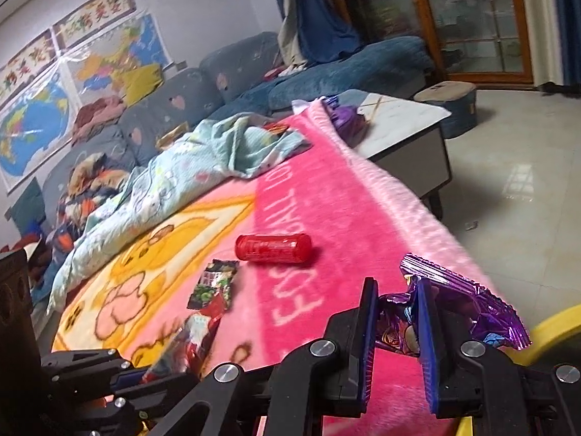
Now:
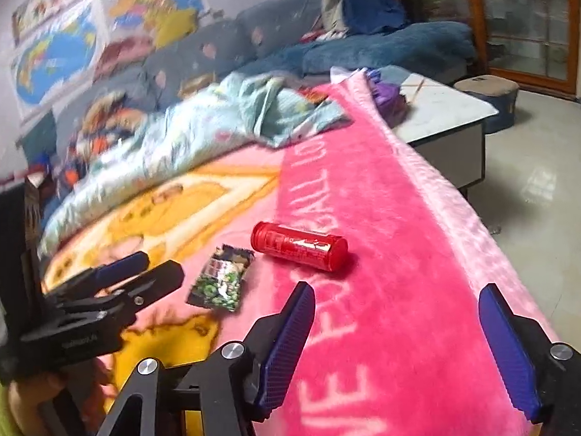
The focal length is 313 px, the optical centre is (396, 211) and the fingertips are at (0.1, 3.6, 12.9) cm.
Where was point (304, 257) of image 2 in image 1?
[278, 255]
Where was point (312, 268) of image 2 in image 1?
[286, 263]
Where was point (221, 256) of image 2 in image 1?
[212, 268]
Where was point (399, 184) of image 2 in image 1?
[352, 187]
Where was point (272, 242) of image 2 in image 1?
[251, 249]
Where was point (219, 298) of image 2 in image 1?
[214, 301]
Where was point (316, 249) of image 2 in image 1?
[285, 246]
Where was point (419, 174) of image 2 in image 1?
[369, 176]
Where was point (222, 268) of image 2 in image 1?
[214, 278]
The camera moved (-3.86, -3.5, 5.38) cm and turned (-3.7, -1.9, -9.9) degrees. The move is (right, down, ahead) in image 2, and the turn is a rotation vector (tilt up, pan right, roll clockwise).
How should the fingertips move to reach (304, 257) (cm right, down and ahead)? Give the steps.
In image 1: (278, 255)
Lens distortion: small
Corrected for the turn = (278, 255) rotated by (3.7, 1.9, 9.9) degrees = (286, 215)
Disparity in y = 215 - 257 = -42 px
Pixels from centre = 215 - 211 = 4 px
Depth = (focal length * move down - pixels from centre * move ahead) / disparity = (313 * (-3.5) - 4 * 5.38) / (-42) = (-1095.5 - 21.52) / (-42) = -1117.02 / (-42) = 26.6 cm
Right of the camera ≈ -8.2 cm
Down from the camera ≈ 4.1 cm
Offset = (right, down, depth) - fingertips = (-8.2, 4.1, 26.6) - (0.1, 3.6, 12.9) = (-8.3, 0.5, 13.7) cm
Between the fingers? no
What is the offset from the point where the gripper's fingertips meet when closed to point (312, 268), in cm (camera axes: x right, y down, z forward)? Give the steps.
In image 1: (286, 263)
Lens distortion: small
Corrected for the turn = (286, 263) rotated by (3.7, 1.9, 9.9) degrees = (293, 224)
Disparity in y = 224 - 268 = -44 px
Pixels from centre = 224 - 211 = 13 px
Depth = (focal length * move down - pixels from centre * move ahead) / disparity = (313 * (-3.5) - 13 * 5.38) / (-44) = (-1095.5 - 69.94) / (-44) = -1165.44 / (-44) = 26.5 cm
Right of the camera ≈ -7.4 cm
Down from the camera ≈ 5.0 cm
Offset = (right, down, depth) - fingertips = (-7.4, 5.0, 26.5) - (0.1, 3.6, 12.9) = (-7.5, 1.4, 13.6) cm
Between the fingers? no
